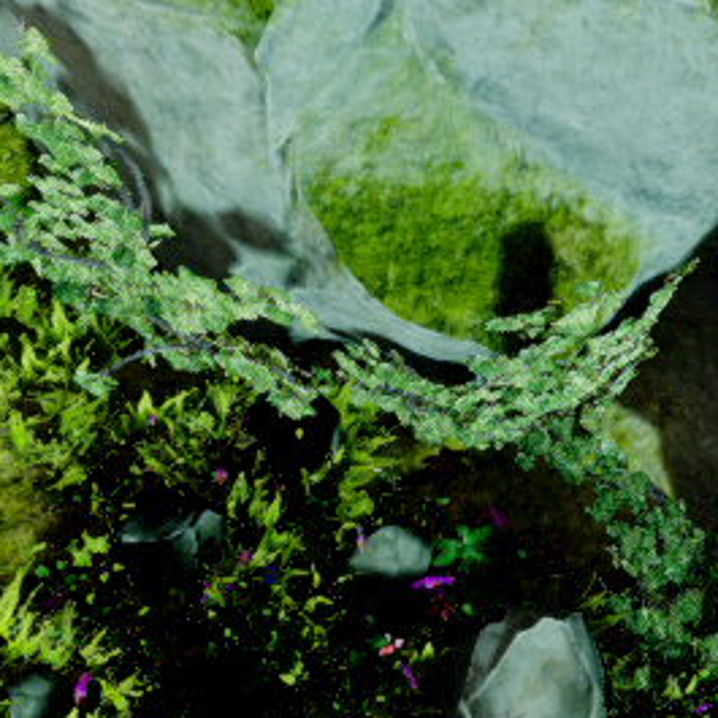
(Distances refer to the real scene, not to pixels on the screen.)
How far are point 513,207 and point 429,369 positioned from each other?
1.45m

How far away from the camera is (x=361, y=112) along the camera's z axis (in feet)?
12.8

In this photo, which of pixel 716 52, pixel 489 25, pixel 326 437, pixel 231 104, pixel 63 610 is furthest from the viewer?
pixel 326 437

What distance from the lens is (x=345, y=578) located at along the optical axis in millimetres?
4742

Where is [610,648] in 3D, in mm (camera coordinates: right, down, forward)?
(1326, 1471, 4544)

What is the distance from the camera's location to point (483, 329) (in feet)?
14.0

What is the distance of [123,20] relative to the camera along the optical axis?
3.87 meters

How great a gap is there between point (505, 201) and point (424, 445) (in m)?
1.75

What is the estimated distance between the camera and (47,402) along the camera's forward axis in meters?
4.75

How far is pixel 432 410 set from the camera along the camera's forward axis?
480 cm

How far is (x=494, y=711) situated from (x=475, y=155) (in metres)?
2.63

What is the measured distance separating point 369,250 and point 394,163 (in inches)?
16.7

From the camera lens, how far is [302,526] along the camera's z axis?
4673 mm

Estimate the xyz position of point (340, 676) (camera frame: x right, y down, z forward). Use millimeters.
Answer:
(-28, 1468, 4513)

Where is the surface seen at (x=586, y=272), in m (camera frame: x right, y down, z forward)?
(1.18, -0.45, 4.33)

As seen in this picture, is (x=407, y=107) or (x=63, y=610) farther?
(x=63, y=610)

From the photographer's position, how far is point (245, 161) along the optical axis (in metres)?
4.04

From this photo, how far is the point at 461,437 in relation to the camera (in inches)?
208

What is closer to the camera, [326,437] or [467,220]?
[467,220]

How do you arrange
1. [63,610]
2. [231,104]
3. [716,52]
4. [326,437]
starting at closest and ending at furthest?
1. [716,52]
2. [231,104]
3. [63,610]
4. [326,437]

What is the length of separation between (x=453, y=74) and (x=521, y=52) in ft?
1.27

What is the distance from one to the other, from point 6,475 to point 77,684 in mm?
1036

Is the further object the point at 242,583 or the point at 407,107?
the point at 242,583
